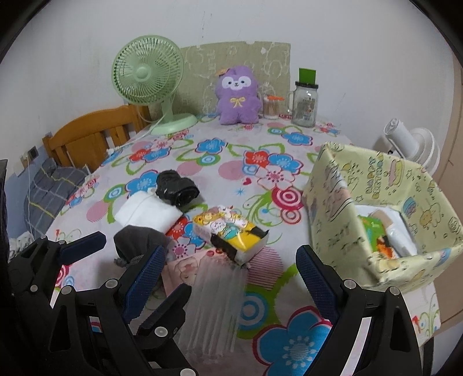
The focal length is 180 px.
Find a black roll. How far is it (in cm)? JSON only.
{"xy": [177, 188], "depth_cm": 22.0}
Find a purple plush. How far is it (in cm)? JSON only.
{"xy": [237, 95], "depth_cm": 46.9}
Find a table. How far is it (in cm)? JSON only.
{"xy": [219, 161], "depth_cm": 34.9}
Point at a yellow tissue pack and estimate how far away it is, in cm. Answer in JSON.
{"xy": [231, 234], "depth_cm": 17.5}
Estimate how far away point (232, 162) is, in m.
0.344
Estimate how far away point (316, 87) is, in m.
0.400
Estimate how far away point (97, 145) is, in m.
0.707
